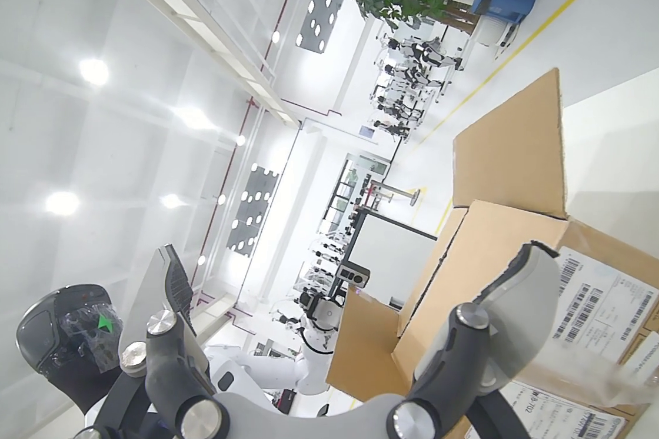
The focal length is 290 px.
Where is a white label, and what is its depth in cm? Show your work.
Pixel: (602, 307)
Endpoints: (577, 343), (611, 267)
Size in the image = sqrt((611 - 577)**2 + (343 - 267)**2) = 83 px
Physical size ~ 6.8 cm
Depth = focal length * physical size / size in the image = 290 * 6.8 / 83 = 23.8 cm
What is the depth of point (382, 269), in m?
1.179
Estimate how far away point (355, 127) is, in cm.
586.2
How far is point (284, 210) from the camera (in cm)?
623.7
